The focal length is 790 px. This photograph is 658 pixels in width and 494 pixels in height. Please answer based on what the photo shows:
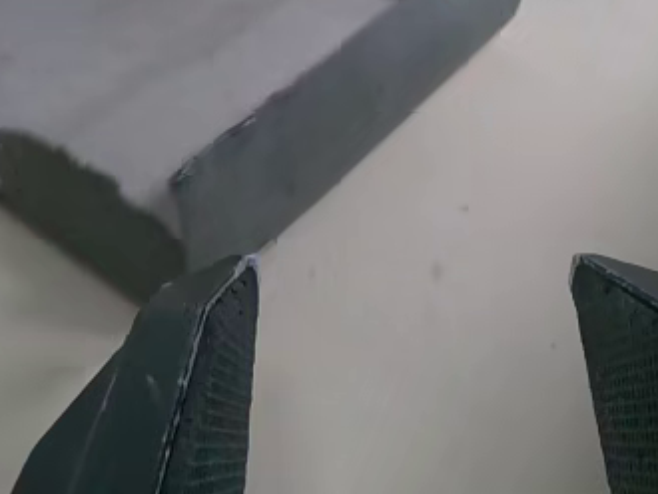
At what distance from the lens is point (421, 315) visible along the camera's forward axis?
0.180 metres

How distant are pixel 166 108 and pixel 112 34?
2.5 centimetres

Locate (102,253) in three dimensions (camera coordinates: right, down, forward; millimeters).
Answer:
(-47, 1, 166)

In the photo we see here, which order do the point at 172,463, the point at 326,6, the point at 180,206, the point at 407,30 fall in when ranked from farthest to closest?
the point at 326,6, the point at 407,30, the point at 180,206, the point at 172,463

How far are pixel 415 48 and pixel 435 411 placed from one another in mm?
96

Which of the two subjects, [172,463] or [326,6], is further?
[326,6]

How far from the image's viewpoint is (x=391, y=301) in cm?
18.1

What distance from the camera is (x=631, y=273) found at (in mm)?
92

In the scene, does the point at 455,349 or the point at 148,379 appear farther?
the point at 455,349

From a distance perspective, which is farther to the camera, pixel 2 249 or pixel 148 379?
pixel 2 249

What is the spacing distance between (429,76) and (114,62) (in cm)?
8.6

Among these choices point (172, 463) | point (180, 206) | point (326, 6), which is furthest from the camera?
point (326, 6)

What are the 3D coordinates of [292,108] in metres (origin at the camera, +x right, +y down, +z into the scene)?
(-0.008, -0.030, 0.170)

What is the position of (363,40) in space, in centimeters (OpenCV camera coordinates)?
(0.8, -5.0, 18.9)

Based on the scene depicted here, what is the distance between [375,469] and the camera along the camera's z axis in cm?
15.0

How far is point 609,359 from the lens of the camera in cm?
9.4

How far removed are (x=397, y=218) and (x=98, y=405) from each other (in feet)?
0.448

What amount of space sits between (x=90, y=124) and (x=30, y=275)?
0.050 metres

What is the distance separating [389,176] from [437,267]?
0.104ft

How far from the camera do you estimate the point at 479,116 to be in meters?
0.230

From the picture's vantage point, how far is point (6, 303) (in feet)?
0.546

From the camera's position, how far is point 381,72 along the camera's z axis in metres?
0.195

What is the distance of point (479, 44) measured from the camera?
0.234m
